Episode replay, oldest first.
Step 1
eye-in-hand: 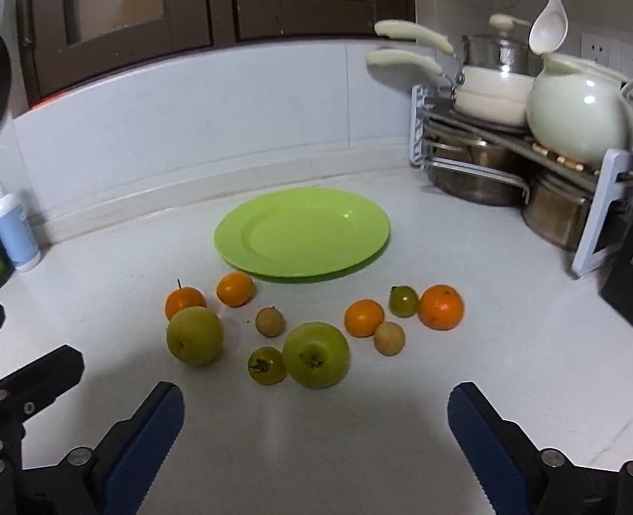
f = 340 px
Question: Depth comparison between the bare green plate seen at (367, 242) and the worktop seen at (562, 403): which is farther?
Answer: It's the bare green plate.

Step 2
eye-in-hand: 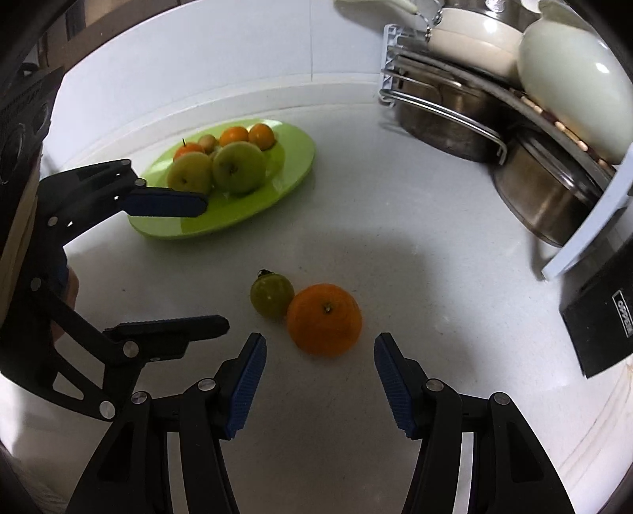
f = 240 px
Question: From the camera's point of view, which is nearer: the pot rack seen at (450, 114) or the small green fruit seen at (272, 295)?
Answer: Going with the small green fruit.

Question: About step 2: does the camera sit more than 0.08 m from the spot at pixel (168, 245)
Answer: yes

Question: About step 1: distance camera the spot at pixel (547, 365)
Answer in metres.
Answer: The depth is 0.246 m.

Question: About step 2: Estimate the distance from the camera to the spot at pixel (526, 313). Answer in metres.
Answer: Around 0.150 m.

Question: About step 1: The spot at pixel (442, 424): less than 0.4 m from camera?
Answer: yes

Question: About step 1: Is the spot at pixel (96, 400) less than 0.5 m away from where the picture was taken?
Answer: yes

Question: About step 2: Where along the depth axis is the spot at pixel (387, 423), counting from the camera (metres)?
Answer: Approximately 0.117 m.

